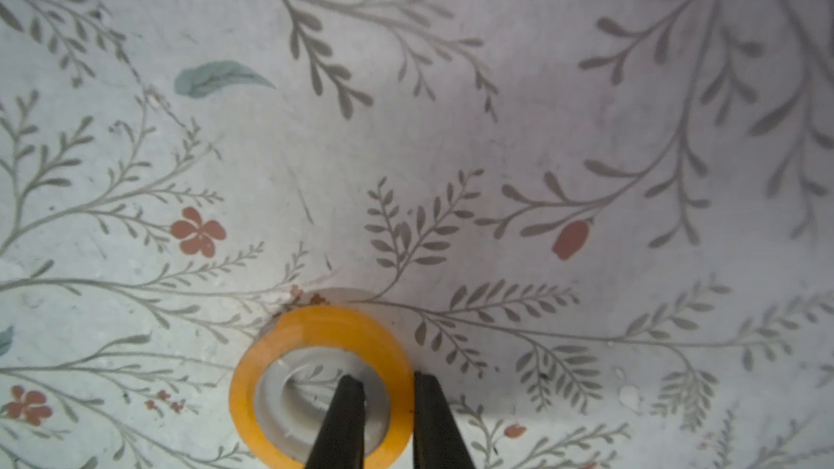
Question: Is the yellow tape rightward of where the gripper currently is? Return a boolean.
Answer: False

Question: In this picture, how far from the camera is the yellow tape (mm)?
Answer: Roughly 89 mm.

